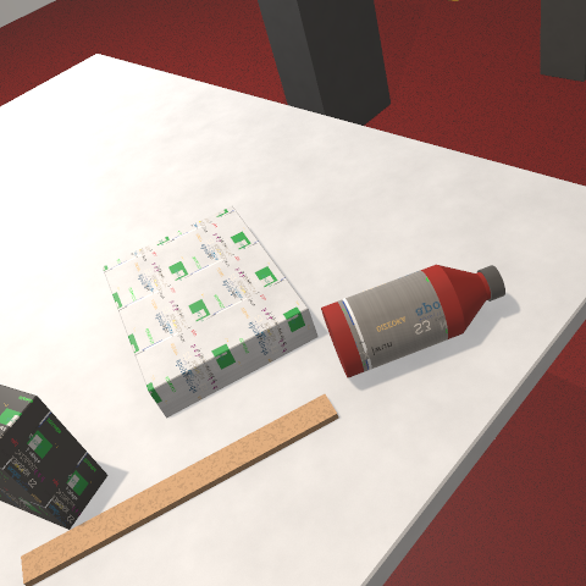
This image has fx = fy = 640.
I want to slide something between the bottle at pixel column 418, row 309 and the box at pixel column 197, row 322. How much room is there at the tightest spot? 0.015 meters.
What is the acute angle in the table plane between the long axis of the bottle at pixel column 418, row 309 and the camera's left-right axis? 14 deg.
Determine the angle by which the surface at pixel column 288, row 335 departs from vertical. 0 deg.
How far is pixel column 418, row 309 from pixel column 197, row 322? 0.213 meters.
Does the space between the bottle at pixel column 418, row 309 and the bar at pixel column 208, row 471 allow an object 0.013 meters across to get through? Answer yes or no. Yes.
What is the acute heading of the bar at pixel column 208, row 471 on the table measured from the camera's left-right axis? 23 deg.
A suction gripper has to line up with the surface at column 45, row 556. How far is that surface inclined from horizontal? 0 deg.
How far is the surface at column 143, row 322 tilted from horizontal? 0 deg.
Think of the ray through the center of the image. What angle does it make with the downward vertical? 48 deg.
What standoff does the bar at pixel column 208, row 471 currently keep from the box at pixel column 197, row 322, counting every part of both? 0.066 meters.
